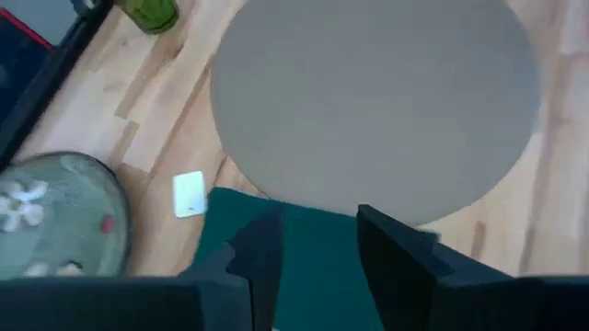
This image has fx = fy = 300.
The depth gap between the surface at (x=259, y=264) and the farther surface at (x=433, y=90) is 27 cm.
The surface at (x=518, y=291) appears at a camera distance of 4 cm.
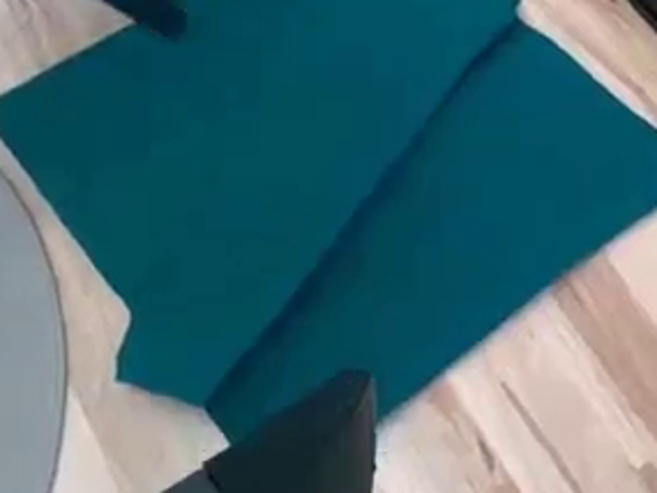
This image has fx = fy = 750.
The surface at (x=298, y=259) appears at a camera distance of 33 cm.
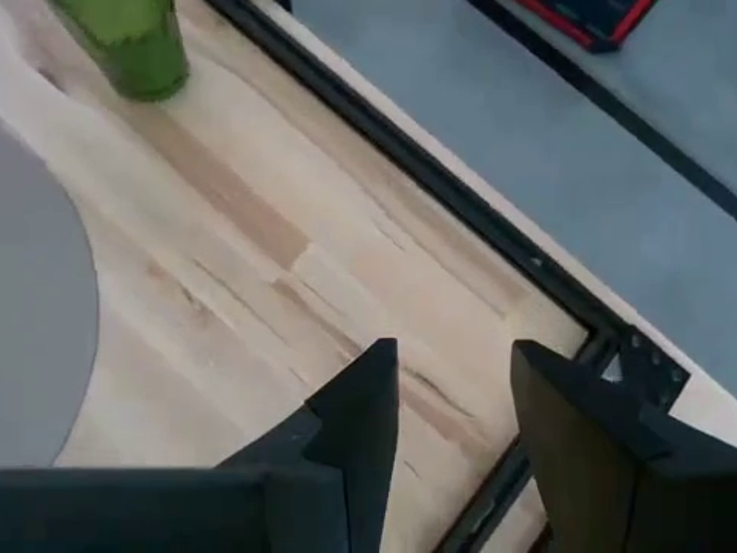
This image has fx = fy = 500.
The surface at (x=423, y=234) appears at a camera distance of 40 cm.
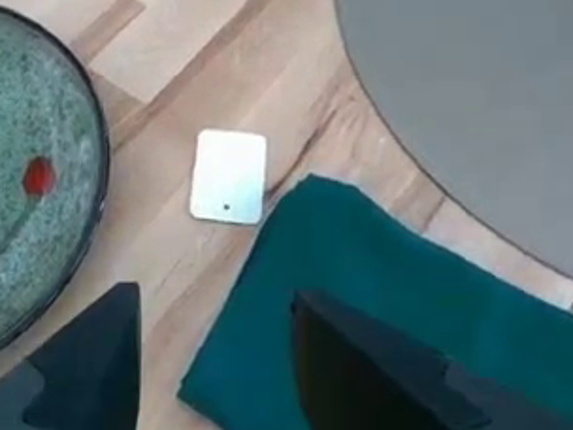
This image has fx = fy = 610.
The surface at (x=468, y=57) appears at a camera distance of 35 cm.
